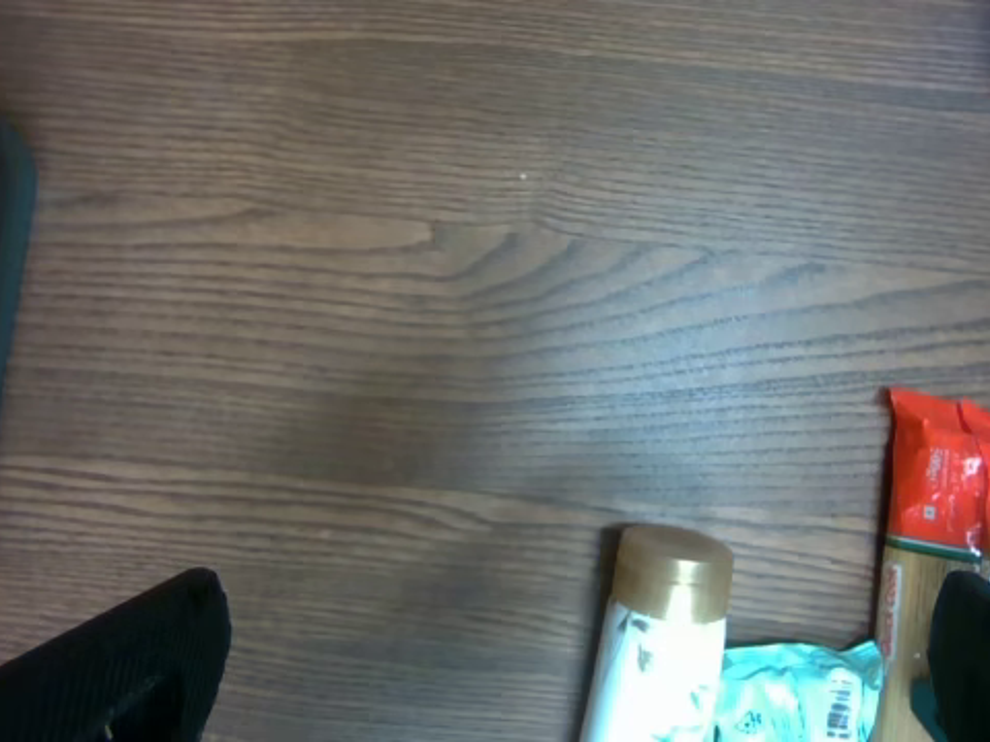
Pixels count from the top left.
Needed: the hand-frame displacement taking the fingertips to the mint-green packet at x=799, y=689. Right 9.8 cm, down 17.2 cm and forward 12.3 cm.
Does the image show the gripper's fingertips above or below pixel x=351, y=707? Above.
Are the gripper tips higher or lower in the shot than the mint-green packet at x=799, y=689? Higher.
